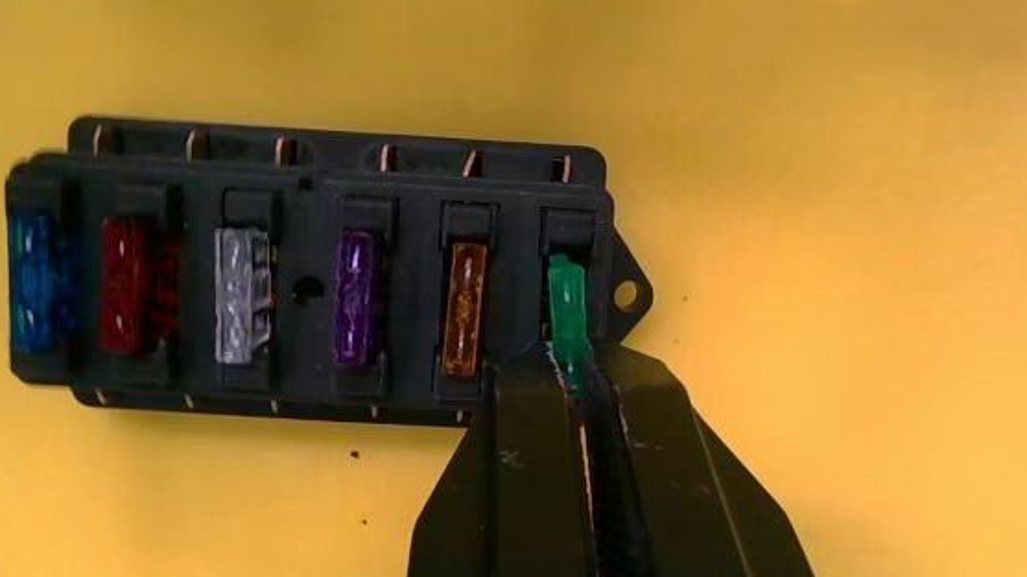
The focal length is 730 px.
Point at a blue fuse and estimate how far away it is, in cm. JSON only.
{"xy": [45, 257], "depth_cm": 11.3}
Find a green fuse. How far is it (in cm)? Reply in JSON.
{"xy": [568, 299], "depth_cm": 9.8}
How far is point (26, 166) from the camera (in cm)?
11.3
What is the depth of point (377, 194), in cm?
11.8
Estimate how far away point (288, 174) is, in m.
0.118
